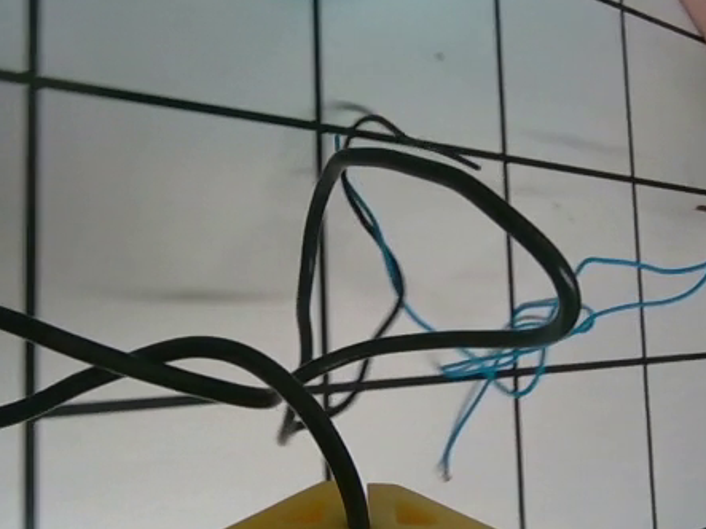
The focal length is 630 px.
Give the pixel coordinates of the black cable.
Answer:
[309, 252]

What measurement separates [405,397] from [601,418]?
0.411ft

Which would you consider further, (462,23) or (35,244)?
(462,23)

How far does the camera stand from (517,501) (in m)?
0.28

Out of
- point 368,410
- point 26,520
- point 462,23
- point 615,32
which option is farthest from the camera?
point 615,32

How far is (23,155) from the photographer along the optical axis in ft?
0.62

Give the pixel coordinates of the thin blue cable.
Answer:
(666,271)

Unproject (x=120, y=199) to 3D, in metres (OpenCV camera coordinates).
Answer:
(-0.074, -0.021, 0.202)

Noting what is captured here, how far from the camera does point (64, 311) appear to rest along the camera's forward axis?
0.19 m

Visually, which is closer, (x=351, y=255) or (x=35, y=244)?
(x=35, y=244)

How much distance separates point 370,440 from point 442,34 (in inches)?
7.06

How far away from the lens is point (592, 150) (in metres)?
0.33

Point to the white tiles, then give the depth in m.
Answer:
(161, 188), 0.209 m

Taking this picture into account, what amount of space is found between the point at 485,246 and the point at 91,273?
0.17m

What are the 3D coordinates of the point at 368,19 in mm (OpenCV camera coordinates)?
(7, -101, 263)

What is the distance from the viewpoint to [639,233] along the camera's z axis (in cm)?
35.0

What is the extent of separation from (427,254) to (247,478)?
11.6cm

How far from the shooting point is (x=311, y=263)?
0.23 meters

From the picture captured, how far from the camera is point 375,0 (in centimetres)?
26.6

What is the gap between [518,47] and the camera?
0.31 m
